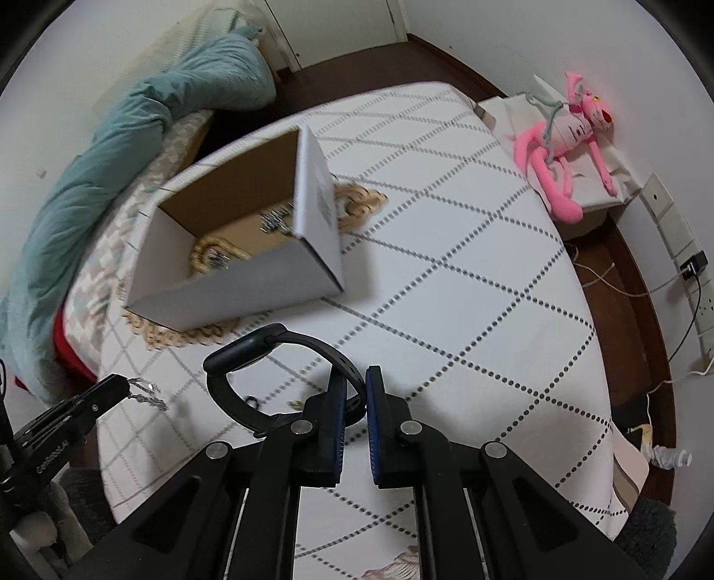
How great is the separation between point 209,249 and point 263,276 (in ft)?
0.467

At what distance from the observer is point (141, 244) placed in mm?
199

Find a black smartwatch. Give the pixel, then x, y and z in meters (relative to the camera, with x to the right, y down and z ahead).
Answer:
(241, 356), at (-0.051, 0.024, 0.114)

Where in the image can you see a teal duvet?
(134, 129)

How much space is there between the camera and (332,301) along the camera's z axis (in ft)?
0.658

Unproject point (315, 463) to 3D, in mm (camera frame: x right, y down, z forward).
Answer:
(-11, 43, 64)

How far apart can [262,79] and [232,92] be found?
1.240ft

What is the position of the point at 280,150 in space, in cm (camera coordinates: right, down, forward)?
(-6.4, -13.0, 20.2)

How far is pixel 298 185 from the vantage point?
15.2cm

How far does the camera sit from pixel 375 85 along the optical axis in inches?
44.33

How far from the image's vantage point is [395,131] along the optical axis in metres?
0.256

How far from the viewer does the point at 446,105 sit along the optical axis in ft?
0.837

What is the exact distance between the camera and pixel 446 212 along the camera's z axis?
7.94 inches

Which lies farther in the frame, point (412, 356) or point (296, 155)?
point (296, 155)

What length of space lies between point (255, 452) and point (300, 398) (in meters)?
0.116

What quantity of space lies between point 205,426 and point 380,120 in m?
0.365

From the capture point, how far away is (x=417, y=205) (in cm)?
21.1

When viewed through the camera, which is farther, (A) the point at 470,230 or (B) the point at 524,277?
(A) the point at 470,230

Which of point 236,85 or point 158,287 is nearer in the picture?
point 158,287

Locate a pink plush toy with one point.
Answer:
(567, 142)

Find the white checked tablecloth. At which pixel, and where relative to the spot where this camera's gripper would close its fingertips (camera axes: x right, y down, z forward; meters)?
[468, 277], offset (0.077, -0.054, 0.049)
